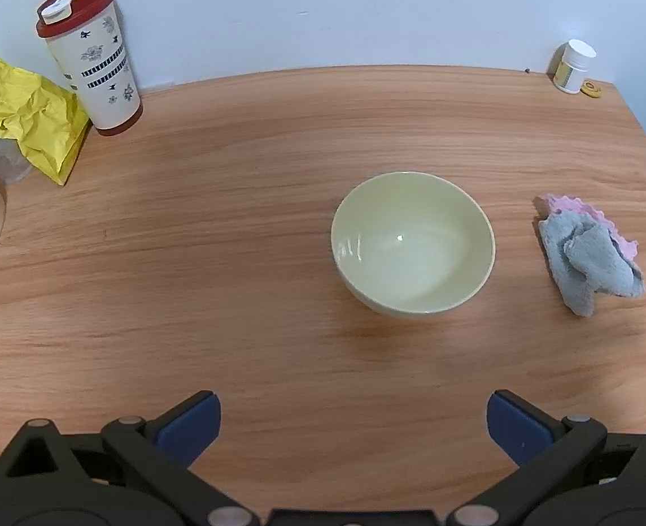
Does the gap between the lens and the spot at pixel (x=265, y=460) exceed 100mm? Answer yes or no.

Yes

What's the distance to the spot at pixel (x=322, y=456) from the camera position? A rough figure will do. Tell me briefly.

283mm from the camera.

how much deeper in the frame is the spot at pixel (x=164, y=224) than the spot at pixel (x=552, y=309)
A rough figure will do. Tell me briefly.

Around 63mm deeper.

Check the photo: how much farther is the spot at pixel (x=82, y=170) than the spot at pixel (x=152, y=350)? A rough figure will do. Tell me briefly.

By about 109mm.

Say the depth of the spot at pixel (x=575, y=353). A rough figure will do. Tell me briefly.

307mm.

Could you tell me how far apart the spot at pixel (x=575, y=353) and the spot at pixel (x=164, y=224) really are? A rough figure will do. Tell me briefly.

About 395mm, straight-line.

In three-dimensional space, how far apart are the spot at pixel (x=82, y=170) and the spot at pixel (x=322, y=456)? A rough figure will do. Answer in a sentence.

My estimate is 412mm.

